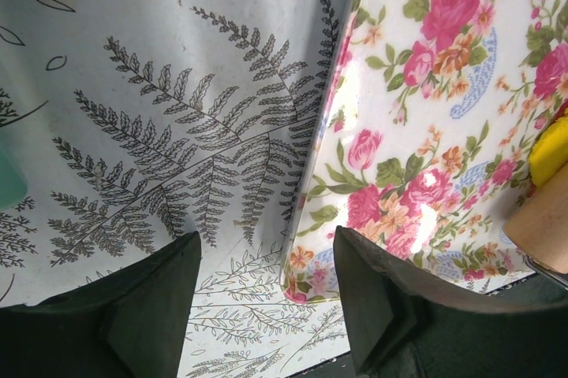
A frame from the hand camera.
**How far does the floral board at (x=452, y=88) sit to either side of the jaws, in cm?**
Close to 8.5 cm to the right.

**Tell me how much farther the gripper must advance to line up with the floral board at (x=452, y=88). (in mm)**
54 mm along the approach axis.

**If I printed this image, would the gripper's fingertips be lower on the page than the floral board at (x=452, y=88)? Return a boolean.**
True.

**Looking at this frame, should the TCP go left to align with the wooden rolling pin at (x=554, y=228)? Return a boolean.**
False

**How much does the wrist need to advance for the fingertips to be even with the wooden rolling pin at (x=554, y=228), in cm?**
Around 2.4 cm forward.

